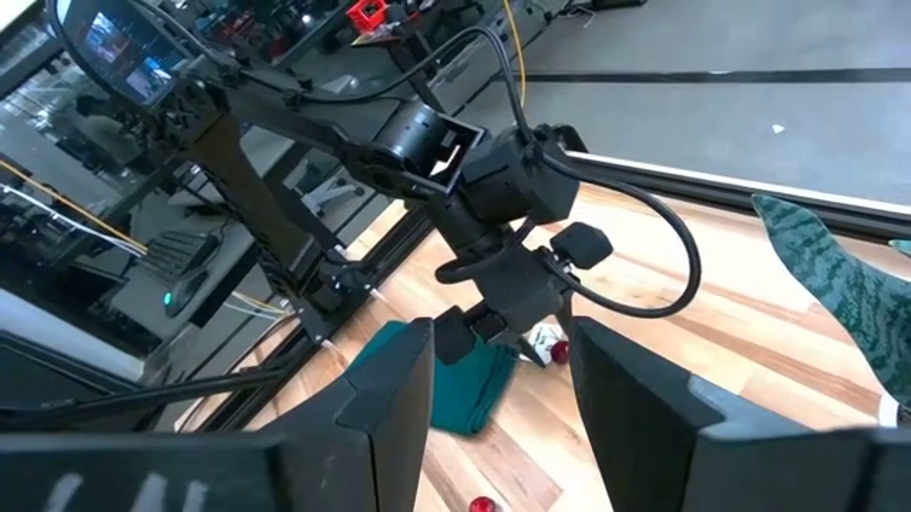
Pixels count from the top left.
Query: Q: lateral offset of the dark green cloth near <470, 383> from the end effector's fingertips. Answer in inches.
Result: 0.2 inches left, approximately.
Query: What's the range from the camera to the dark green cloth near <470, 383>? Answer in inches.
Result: The depth is 19.8 inches.
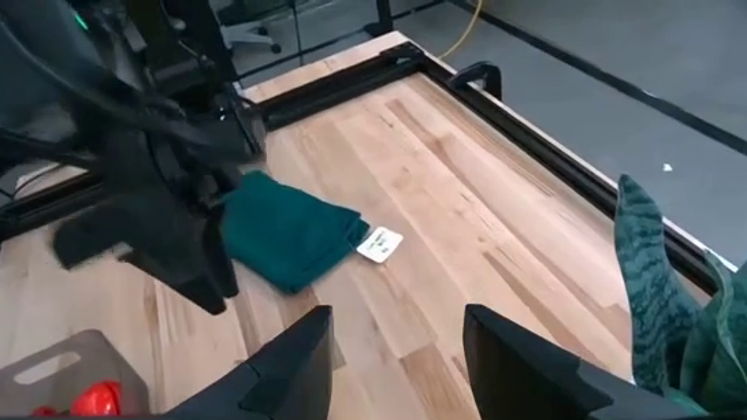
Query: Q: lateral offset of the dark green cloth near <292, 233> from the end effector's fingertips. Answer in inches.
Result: 3.9 inches left, approximately.
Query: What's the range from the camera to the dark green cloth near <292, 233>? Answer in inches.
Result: The depth is 21.5 inches.
